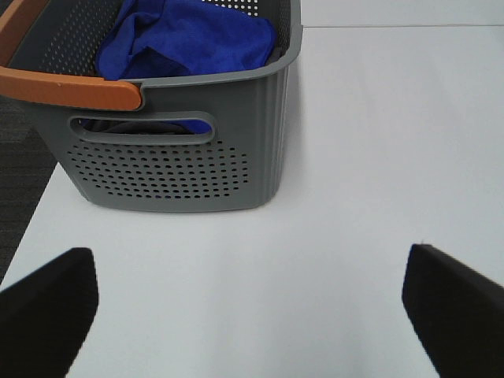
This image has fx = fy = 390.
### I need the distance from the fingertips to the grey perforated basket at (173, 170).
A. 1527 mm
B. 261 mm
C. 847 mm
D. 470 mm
B

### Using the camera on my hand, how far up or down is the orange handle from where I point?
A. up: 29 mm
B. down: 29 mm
A

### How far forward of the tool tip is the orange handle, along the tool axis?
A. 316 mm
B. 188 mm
B

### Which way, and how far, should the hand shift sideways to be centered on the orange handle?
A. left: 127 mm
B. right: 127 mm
A

